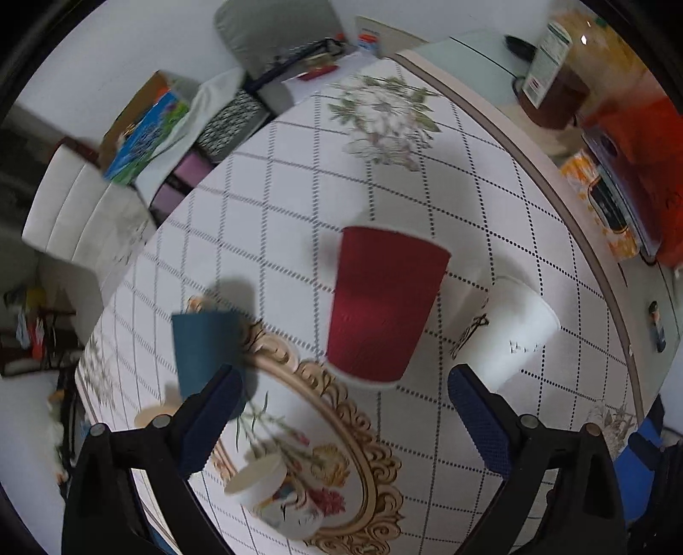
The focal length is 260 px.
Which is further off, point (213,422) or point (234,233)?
Point (234,233) lies farther out.
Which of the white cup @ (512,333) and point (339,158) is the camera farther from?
Point (339,158) sits farther back.
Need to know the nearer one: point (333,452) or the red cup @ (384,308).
Closer: the red cup @ (384,308)
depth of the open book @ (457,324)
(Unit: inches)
I can't spot any open book.
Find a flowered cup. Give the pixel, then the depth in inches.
(273,500), 6.9 inches
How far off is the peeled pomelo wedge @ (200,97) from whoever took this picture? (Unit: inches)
I can't find the peeled pomelo wedge in this picture.
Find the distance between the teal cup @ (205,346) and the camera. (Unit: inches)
7.8 inches or so.
